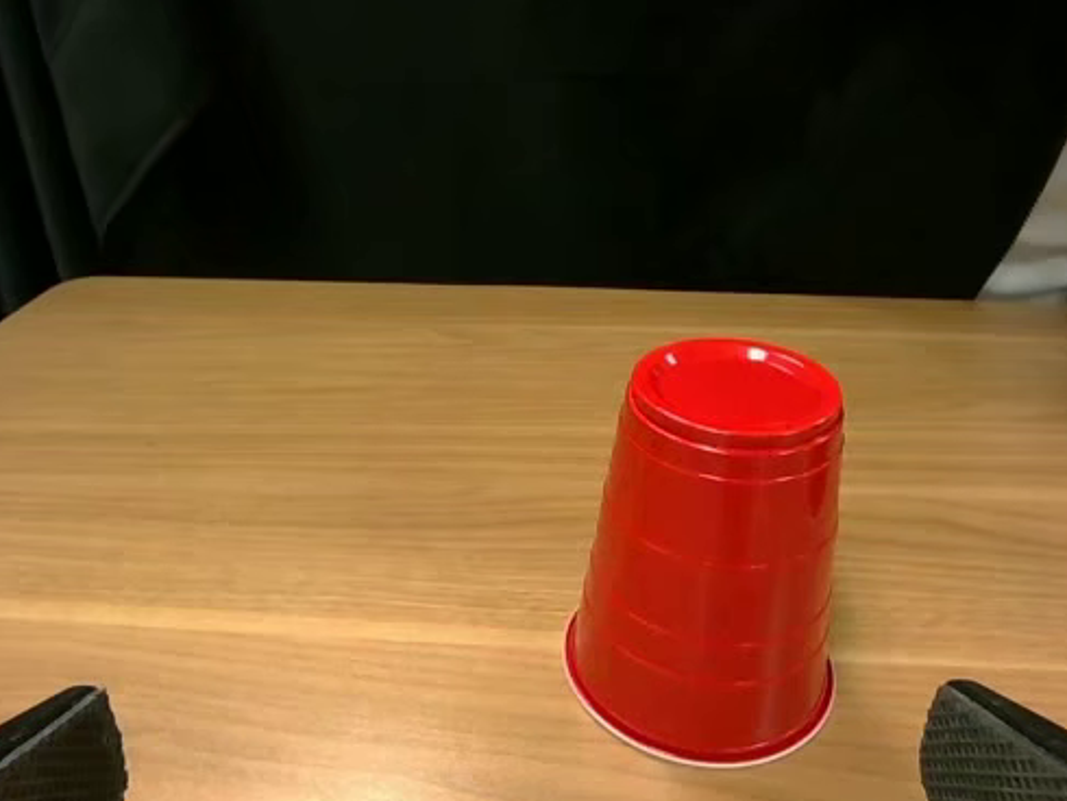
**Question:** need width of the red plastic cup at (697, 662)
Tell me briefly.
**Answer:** The breadth of the red plastic cup at (697, 662) is about 7.1 cm.

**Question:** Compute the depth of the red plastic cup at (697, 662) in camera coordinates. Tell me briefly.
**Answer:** The red plastic cup at (697, 662) sits 25.7 cm from the camera.

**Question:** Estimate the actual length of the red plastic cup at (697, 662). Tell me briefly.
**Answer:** The longest measurement of the red plastic cup at (697, 662) is around 13.4 cm.

